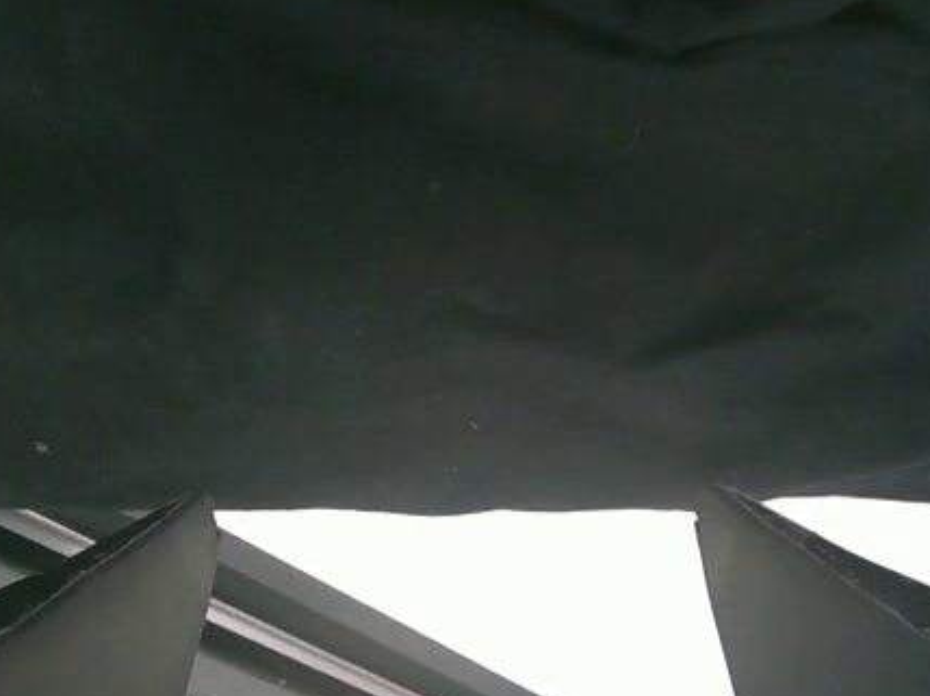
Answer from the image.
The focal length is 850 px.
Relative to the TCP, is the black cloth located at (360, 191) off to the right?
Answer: no
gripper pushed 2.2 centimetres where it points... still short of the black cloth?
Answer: yes
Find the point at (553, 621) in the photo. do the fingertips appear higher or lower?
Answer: higher
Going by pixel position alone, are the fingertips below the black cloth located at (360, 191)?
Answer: yes
